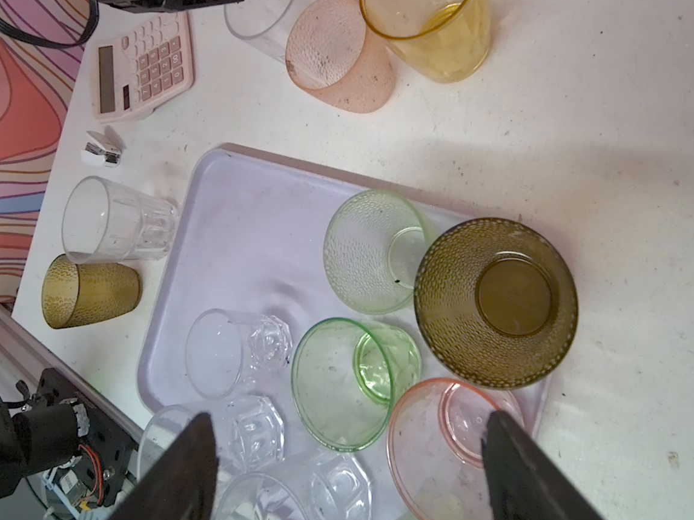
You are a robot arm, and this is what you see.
Input: Sighting down the gripper, is the tray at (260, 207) within 2 in of that line? True or false?
Output: false
